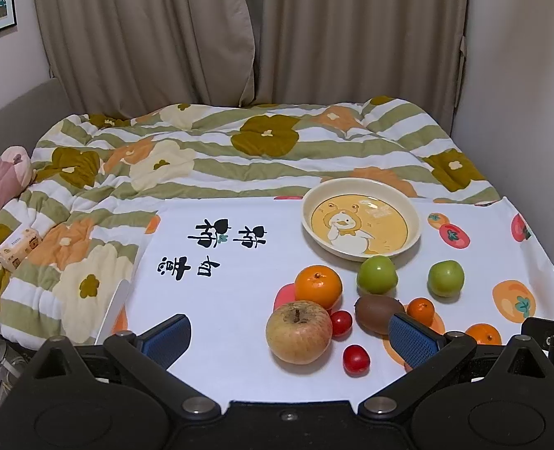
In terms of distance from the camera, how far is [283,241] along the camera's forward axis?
0.48 m

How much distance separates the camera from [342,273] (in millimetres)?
429

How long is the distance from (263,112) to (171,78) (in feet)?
1.75

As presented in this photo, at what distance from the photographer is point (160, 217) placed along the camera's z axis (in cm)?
54.5

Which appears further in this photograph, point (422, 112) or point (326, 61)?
point (326, 61)

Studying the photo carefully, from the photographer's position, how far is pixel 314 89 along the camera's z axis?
4.648 ft

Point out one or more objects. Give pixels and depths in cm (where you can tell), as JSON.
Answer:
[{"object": "small box", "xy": [17, 247]}, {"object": "kiwi", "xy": [378, 314], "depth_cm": 34.1}, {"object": "yellow-red apple", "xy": [298, 332], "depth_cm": 29.8}, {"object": "flowered quilt", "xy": [211, 158], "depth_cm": 101.9}, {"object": "white printed cloth", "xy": [228, 282], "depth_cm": 42.7}]

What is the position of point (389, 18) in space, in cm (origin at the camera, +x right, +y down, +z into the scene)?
(50.4, -97.0, 112.5)

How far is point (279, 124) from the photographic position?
3.679ft

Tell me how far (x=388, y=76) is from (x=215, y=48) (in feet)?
2.71

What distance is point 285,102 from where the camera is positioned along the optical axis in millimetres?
1438

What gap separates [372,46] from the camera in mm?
1237

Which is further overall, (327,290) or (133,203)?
(133,203)

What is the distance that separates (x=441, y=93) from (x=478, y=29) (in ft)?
1.36

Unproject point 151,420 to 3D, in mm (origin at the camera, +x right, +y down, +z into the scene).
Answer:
(-27, 40, 51)

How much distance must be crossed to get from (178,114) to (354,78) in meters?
0.86

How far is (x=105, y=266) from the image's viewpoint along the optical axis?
0.71 metres
